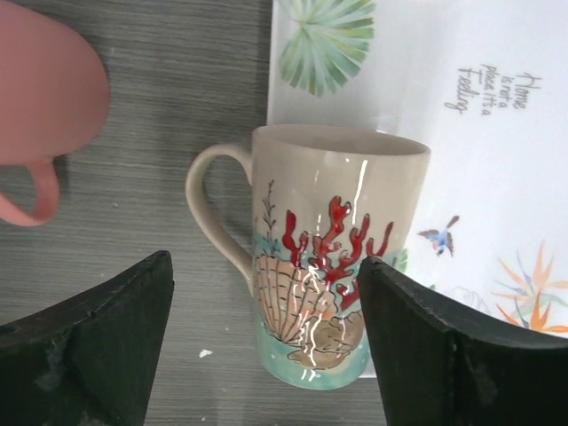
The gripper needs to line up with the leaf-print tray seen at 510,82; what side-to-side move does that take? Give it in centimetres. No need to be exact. 16 to the right
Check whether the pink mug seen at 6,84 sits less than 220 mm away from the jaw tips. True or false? True
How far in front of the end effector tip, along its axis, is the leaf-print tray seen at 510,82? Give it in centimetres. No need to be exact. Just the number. 15
